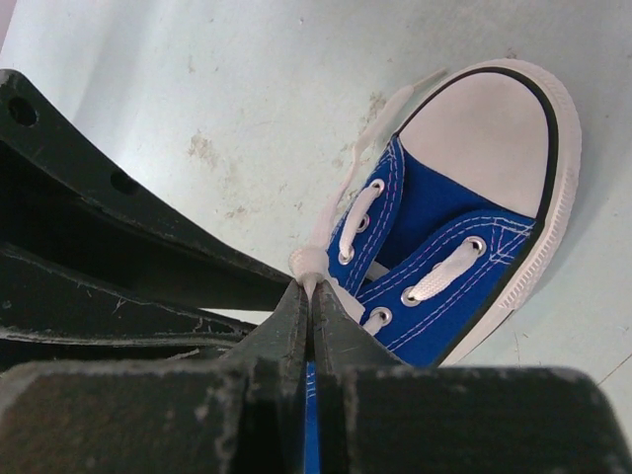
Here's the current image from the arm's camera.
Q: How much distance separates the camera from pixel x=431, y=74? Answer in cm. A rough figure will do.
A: 22 cm
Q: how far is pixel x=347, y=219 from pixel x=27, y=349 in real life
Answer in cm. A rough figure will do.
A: 13 cm
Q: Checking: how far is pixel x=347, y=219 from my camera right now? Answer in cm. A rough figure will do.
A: 19 cm
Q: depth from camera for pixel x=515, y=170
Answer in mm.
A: 167 mm
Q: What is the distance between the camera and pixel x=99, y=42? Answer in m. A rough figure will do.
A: 0.40 m
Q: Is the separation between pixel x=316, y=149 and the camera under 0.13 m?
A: no
